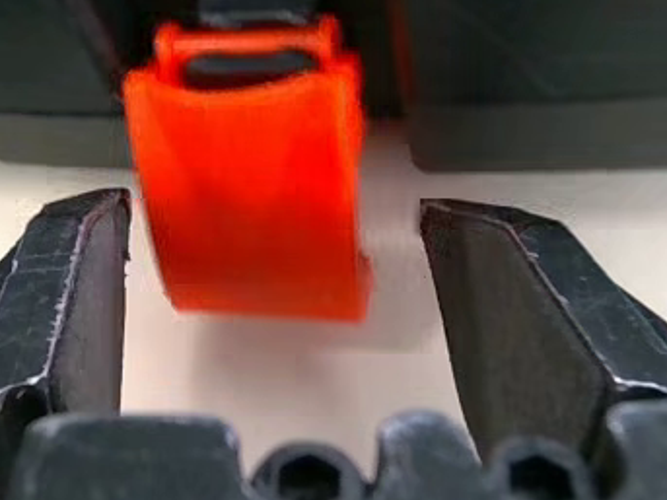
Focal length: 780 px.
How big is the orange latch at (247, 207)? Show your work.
Real span ≈ 3.9 cm
Endpoints: (239, 30), (252, 313)
Apparent span = √((252 - 239)² + (313 - 30)²) = 283 px
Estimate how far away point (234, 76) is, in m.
0.10
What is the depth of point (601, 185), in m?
0.11
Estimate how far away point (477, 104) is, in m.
0.09
